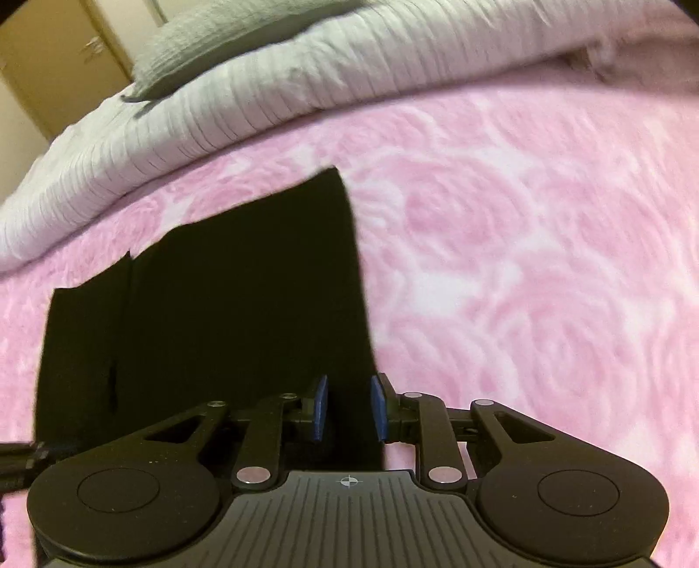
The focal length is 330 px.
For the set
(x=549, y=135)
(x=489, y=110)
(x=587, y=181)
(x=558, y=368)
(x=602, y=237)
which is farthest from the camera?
(x=489, y=110)

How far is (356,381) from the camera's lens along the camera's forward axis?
16.4cm

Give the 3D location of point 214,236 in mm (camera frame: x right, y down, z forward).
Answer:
(-127, -61, 278)

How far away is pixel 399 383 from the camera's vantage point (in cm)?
18.2

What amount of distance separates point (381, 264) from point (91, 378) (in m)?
0.293

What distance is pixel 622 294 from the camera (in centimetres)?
16.4

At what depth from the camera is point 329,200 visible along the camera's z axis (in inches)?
10.32

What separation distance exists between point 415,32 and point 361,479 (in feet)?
1.357

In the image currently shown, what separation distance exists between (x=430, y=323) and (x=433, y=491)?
14.9cm

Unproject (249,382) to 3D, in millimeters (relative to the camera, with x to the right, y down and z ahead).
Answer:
(-61, 49, 184)

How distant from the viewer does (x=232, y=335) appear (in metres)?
0.219

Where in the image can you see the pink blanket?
(546,262)

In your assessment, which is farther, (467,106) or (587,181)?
(467,106)

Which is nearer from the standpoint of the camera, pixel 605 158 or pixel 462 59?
pixel 605 158

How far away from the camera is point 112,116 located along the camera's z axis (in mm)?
448

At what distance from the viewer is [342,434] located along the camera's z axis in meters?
0.151

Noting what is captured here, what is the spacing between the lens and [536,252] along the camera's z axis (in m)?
0.198

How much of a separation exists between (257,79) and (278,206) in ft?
0.622
